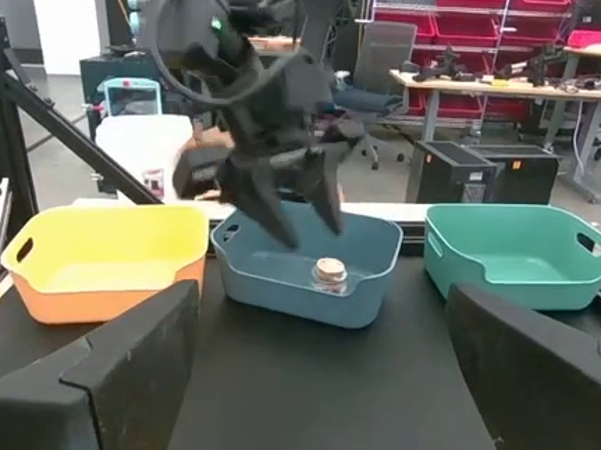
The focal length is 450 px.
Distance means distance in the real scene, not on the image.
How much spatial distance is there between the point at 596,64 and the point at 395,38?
1618 millimetres

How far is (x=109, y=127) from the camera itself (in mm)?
2167

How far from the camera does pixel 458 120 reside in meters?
4.414

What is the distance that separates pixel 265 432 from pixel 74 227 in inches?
13.37

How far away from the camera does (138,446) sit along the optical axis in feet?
0.238

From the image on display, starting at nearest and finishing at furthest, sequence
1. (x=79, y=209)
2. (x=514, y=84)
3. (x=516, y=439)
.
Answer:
1. (x=516, y=439)
2. (x=79, y=209)
3. (x=514, y=84)

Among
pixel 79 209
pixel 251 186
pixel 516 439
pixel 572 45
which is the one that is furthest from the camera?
pixel 572 45

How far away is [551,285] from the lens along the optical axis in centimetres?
51.1

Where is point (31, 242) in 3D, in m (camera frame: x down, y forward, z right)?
(0.020, 0.494, -0.304)

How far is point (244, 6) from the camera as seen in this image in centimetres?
37.9

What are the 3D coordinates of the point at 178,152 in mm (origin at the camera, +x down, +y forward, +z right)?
(-365, 2228, -611)

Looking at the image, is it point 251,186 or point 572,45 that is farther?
point 572,45

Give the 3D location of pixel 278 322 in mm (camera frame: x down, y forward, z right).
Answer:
(107, 492, -24)

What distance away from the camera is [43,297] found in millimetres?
433

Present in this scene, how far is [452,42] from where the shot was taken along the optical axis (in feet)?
12.073

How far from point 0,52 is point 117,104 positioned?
2.089 meters

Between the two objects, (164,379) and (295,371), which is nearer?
(164,379)

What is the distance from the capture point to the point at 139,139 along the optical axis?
2161 millimetres

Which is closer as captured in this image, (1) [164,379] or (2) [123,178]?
(1) [164,379]

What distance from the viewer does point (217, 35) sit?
339mm

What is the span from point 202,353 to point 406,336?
0.214m

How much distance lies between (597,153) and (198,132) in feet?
11.375

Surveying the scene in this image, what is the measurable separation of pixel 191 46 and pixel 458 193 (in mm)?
2058
